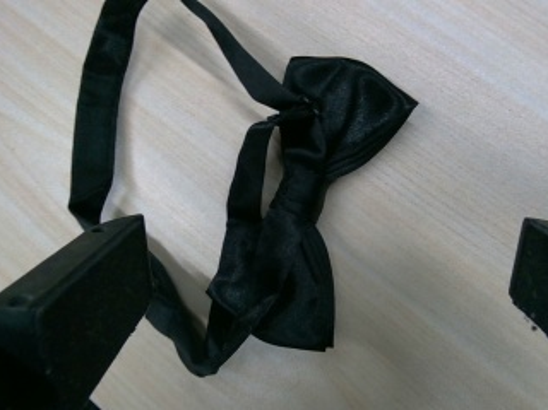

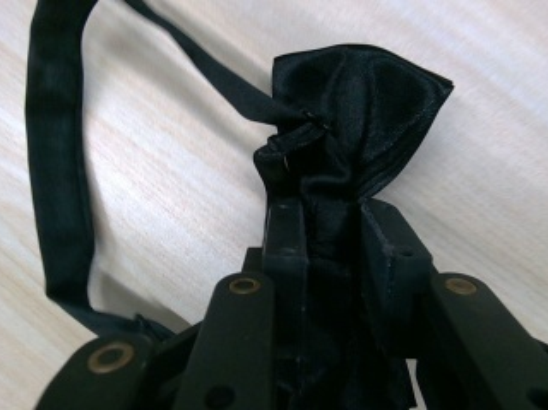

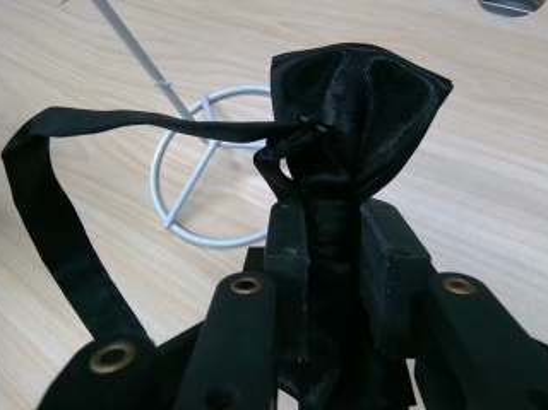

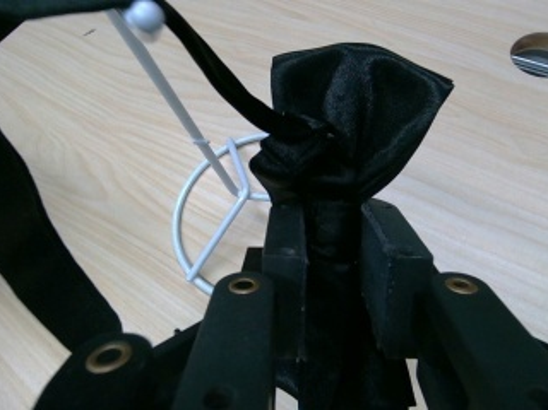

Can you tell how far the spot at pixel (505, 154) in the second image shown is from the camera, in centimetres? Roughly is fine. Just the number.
12
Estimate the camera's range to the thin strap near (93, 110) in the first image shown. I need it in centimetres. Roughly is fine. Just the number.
17
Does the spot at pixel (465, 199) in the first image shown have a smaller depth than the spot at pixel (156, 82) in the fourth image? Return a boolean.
True
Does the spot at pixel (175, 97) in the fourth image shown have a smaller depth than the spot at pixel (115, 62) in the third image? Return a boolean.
True
